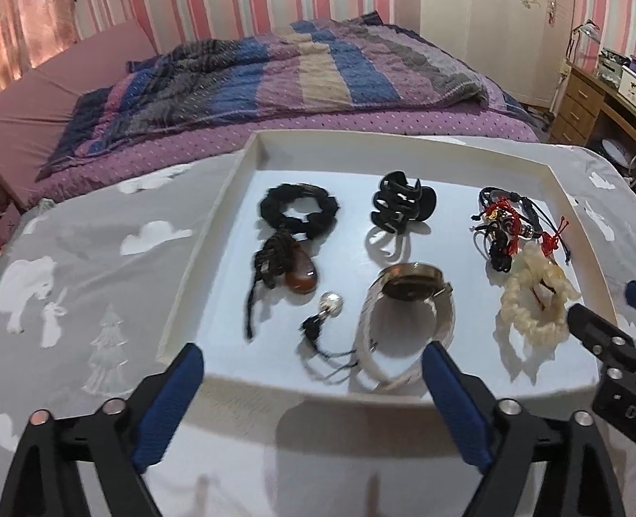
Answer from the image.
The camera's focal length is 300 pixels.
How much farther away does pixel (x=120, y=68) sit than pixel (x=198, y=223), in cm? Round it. ~122 cm
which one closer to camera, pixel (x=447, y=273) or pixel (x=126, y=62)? Pixel (x=447, y=273)
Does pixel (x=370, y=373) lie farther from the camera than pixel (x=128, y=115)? No
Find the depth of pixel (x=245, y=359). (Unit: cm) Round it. ~18 cm
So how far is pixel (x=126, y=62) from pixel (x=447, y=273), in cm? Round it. ~253 cm
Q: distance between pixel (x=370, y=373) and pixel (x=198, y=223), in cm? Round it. ~19 cm
